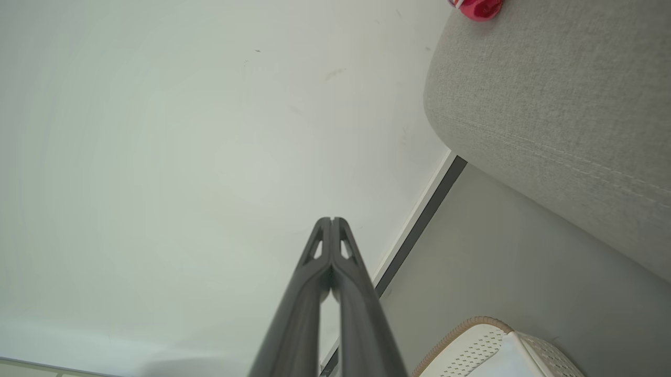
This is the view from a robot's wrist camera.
Prompt: Depth to the point at (196, 49), please. Measure in millimeters.
Response: 512

Prompt: Depth-wise, which is further back, the point at (225, 203) or the point at (296, 79)?
Response: point at (225, 203)

Prompt: What is the direct line distance between the point at (480, 154) and the point at (296, 79) in millimeters?
Response: 434

Prompt: At what distance from the camera does the point at (407, 194) appear in millimeters?
Response: 731

Prompt: Is the point at (155, 148) in excess of 1200 millimeters from the lens? True or false?
Response: False

Prompt: Can you tell how far the point at (480, 154) is from the camera in millimeters?
Response: 290

Prompt: distance camera the point at (337, 103)
Measure in millimeters.
Response: 598

